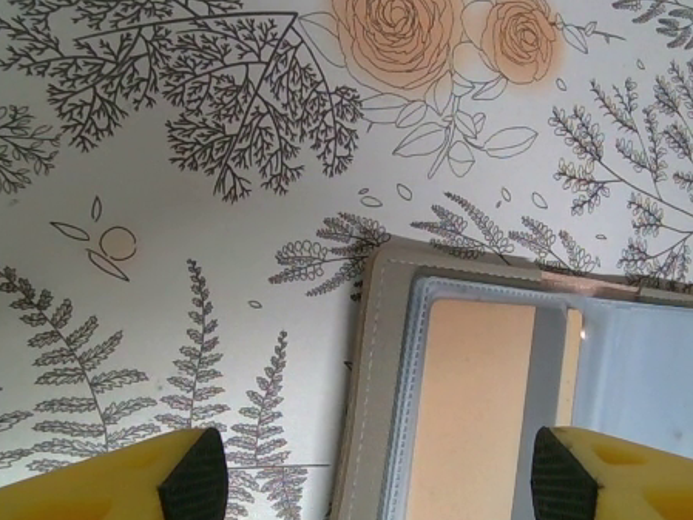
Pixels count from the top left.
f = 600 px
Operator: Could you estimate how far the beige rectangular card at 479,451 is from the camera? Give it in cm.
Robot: I'd say 16 centimetres.
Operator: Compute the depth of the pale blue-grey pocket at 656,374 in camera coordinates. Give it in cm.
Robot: The depth is 19 centimetres.
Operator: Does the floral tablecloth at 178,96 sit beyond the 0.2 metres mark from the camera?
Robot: no
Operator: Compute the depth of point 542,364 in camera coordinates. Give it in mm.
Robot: 171 millimetres or so.
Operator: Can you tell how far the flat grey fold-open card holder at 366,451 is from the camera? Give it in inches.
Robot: Estimated at 6 inches.
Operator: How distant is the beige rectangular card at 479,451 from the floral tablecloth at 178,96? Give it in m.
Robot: Roughly 0.12 metres in a straight line.
